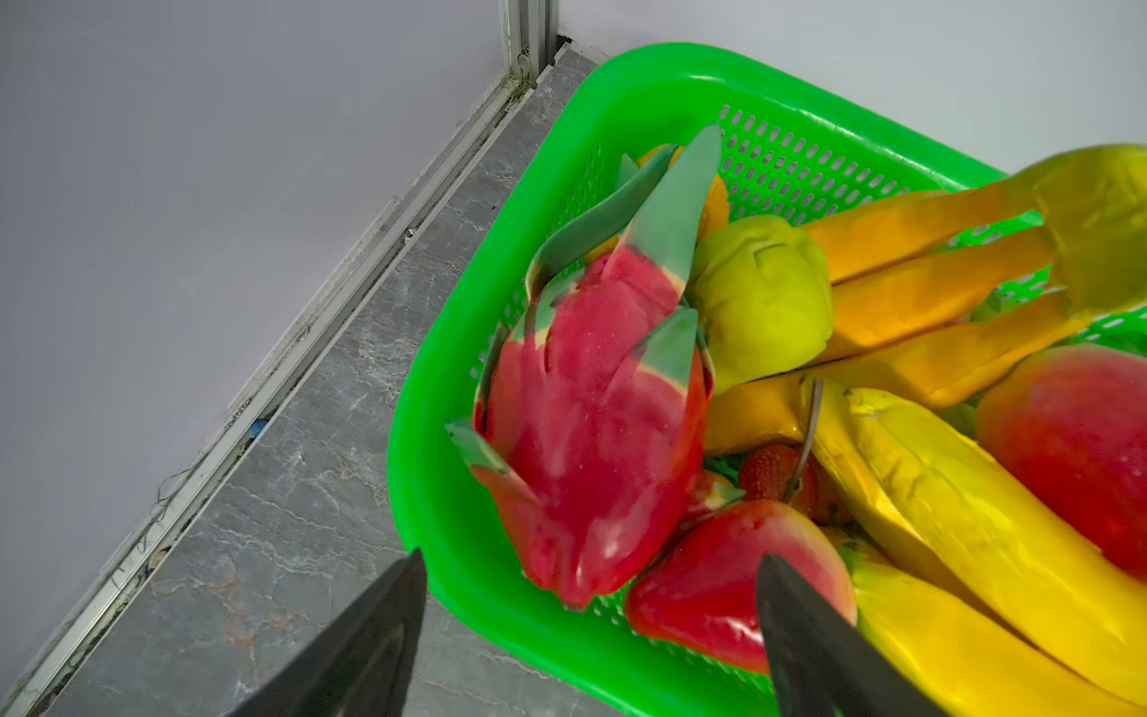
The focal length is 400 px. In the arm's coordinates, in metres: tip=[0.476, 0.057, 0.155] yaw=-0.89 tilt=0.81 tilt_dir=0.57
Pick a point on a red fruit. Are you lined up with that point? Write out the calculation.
Red fruit: pixel (701, 596)
Where the gripper would land if lowered straight down: (565, 568)
Gap right in the picture ≈ 0.044 m
Gap up in the picture ≈ -0.010 m
Picture right, in the arm's axes = (cos(yaw), sin(yaw)) = (cos(-0.89), sin(-0.89)) = (0.629, -0.777)
Picture up, in the arm's axes = (-sin(yaw), cos(yaw)) = (0.777, 0.629)
Move = gap right × picture right + gap up × picture up = 0.044 × (0.629, -0.777) + (-0.010) × (0.777, 0.629) = (0.020, -0.040) m
New position = tip + move = (0.476, 0.057) + (0.020, -0.040) = (0.496, 0.017) m
Length of the move = √(0.020² + (-0.040)²) = 0.045 m
Lined up (within 0.02 m)? 0.045 ≥ 0.02, so no
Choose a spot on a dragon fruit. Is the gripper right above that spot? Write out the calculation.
Dragon fruit: pixel (590, 435)
Where the gripper would land if lowered straight down: (565, 568)
Gap right in the picture ≈ 0.008 m
Gap up in the picture ≈ 0.036 m
Picture right, in the arm's axes = (cos(yaw), sin(yaw)) = (cos(-0.89), sin(-0.89)) = (0.629, -0.777)
Picture up, in the arm's axes = (-sin(yaw), cos(yaw)) = (0.777, 0.629)
Move = gap right × picture right + gap up × picture up = 0.008 × (0.629, -0.777) + 0.036 × (0.777, 0.629) = (0.033, 0.016) m
New position = tip + move = (0.476, 0.057) + (0.033, 0.016) = (0.509, 0.073) m
Length of the move = √(0.033² + 0.016²) = 0.037 m
Lined up (within 0.02 m)? 0.037 ≥ 0.02, so no
